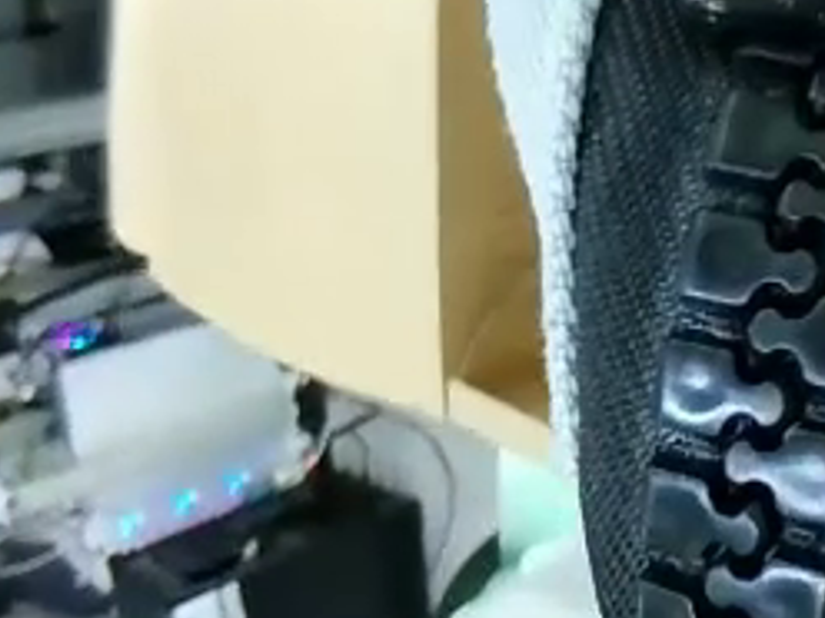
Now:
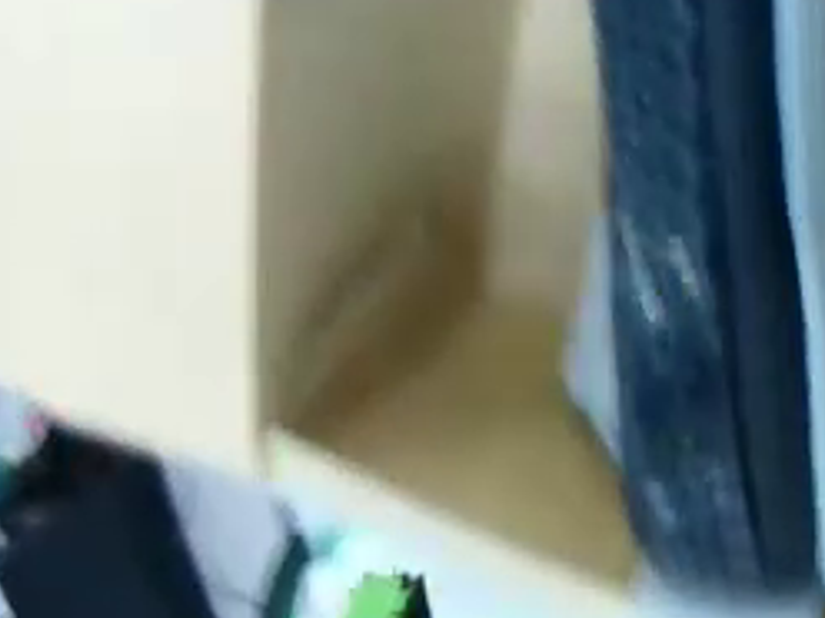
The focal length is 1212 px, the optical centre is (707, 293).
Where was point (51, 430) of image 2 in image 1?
[322, 461]
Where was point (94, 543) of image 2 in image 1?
[340, 575]
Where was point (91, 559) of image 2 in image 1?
[333, 590]
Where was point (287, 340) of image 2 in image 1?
[456, 258]
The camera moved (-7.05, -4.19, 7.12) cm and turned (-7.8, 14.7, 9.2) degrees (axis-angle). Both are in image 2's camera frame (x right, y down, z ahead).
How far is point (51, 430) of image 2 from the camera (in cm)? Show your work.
Match in image 1: (322, 461)
Lens distortion: too large to triangulate
Depth ≈ 198.8 cm
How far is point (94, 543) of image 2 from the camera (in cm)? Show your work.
Match in image 1: (340, 575)
Lens distortion: too large to triangulate
Depth ≈ 181.6 cm
